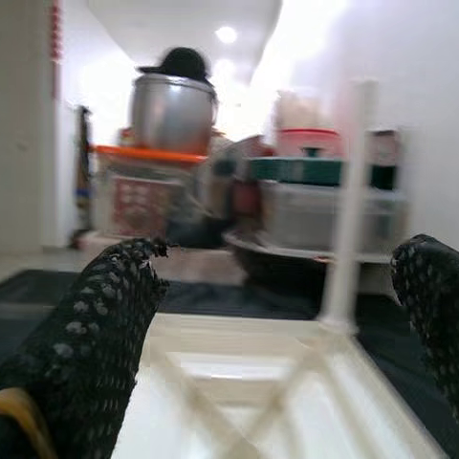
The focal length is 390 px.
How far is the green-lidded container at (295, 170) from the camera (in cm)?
79.6
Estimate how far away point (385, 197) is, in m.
0.77
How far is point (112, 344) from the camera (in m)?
0.07
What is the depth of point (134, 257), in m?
0.08
